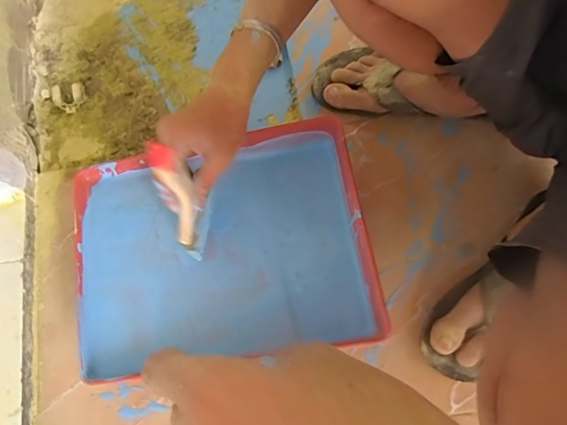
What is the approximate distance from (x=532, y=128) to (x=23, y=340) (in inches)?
24.91

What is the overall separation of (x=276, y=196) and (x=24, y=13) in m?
0.525

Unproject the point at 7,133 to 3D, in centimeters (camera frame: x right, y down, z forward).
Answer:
(-38.5, -11.0, 52.3)

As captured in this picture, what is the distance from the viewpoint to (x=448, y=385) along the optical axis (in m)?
0.510

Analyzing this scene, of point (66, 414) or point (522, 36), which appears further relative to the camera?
point (66, 414)

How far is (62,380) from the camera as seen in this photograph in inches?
19.30

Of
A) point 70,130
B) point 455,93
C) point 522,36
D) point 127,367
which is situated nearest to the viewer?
point 522,36

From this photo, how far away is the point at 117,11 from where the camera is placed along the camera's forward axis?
2.220 feet

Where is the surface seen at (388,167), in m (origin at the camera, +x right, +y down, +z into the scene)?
(0.146, -0.064, 0.576)

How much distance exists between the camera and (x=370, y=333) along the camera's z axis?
48.9 centimetres

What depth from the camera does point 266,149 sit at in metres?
0.552

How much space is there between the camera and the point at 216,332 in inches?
18.73

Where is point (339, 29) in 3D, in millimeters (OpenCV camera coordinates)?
(85, -282, 623)

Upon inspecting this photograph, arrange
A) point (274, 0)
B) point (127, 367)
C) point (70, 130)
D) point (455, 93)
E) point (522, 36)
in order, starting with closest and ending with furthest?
1. point (522, 36)
2. point (274, 0)
3. point (127, 367)
4. point (455, 93)
5. point (70, 130)

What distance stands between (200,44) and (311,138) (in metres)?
0.278

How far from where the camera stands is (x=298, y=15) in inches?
16.10

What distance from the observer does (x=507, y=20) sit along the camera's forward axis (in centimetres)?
29.3

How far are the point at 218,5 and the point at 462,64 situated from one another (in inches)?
19.68

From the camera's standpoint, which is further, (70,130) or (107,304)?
(70,130)

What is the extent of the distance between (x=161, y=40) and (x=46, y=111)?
225 millimetres

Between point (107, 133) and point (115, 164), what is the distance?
0.136 m

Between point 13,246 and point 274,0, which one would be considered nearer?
point 274,0

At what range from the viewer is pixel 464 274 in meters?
0.535
